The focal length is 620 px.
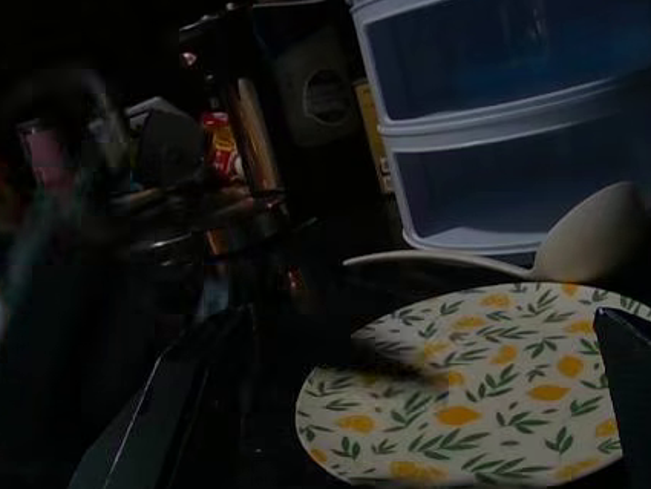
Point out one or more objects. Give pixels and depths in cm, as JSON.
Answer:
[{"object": "white spoon", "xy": [584, 236], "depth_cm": 35.8}]

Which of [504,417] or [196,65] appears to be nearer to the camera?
[504,417]

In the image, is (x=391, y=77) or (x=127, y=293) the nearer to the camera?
(x=127, y=293)

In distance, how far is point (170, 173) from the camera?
3.325ft

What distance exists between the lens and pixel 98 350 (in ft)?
0.628

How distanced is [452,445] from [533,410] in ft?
0.138

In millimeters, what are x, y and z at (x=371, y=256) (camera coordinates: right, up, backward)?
(39, -10, -539)

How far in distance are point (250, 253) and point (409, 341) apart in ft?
1.156

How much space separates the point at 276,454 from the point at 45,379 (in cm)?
15.5

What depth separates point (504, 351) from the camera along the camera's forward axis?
0.339 meters

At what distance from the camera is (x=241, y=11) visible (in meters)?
0.702

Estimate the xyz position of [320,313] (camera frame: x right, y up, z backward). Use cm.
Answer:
(-0.4, -5.2, -47.7)

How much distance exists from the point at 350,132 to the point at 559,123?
391 mm

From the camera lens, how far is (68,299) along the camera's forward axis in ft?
0.618

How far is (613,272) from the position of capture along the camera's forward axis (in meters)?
0.367

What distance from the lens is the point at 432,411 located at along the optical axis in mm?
305

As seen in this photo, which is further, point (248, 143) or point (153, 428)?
point (248, 143)

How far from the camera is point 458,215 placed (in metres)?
0.511
